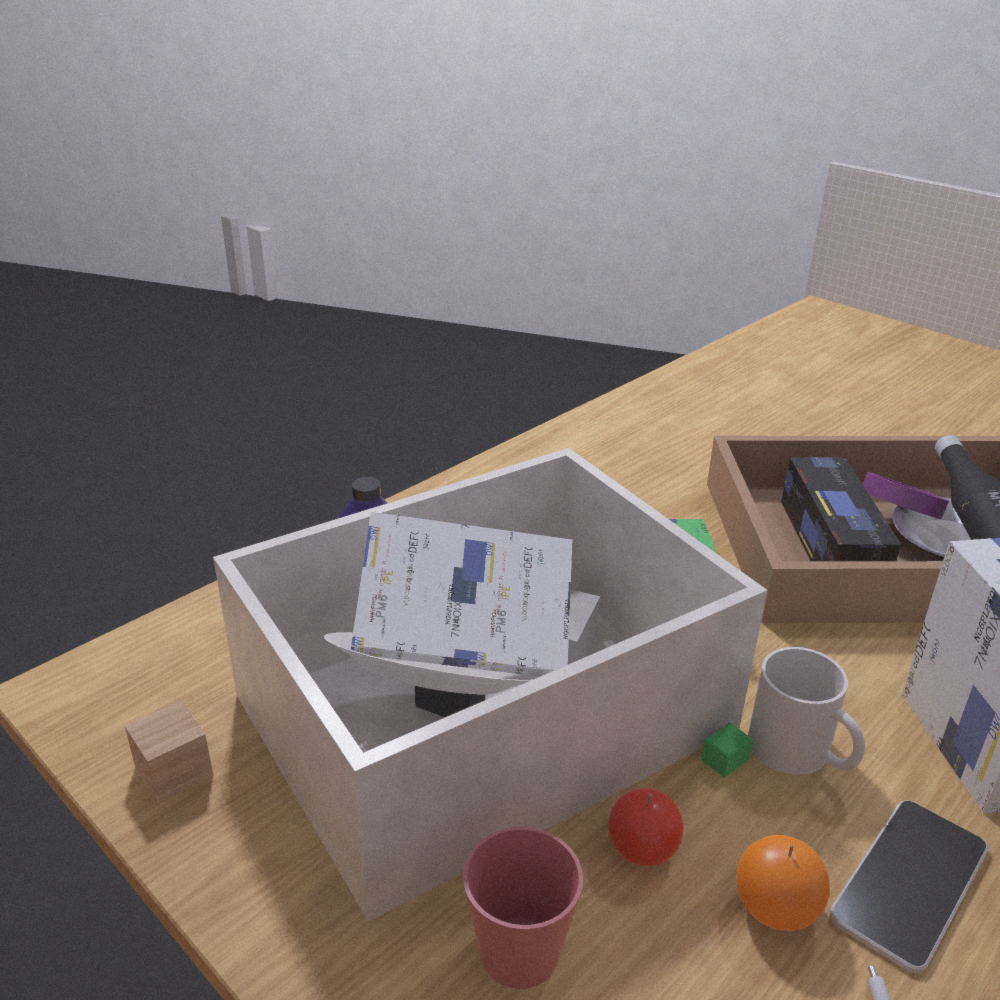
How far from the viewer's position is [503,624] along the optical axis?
34.31 inches

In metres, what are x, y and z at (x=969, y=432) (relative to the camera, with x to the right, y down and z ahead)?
(0.710, -0.102, 1.500)

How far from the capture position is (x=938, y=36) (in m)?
2.709

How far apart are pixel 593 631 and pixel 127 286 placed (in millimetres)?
3346

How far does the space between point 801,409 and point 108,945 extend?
134.1 centimetres

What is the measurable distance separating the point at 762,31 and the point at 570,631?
8.011ft

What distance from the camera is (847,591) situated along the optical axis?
1.085 metres

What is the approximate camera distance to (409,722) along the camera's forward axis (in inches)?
37.94

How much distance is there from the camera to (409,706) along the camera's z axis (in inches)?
38.67

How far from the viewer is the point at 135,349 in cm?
335.6

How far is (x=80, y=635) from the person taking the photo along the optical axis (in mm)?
2100

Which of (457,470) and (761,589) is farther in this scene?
(457,470)

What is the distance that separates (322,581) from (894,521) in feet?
2.380

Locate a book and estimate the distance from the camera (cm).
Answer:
[464, 596], 87.7 cm

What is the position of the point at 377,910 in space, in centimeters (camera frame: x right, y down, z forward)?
(-9.7, 32.4, 78.3)

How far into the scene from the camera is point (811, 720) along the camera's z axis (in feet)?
2.895

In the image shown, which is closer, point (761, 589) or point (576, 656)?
point (761, 589)

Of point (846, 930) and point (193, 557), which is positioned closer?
point (846, 930)
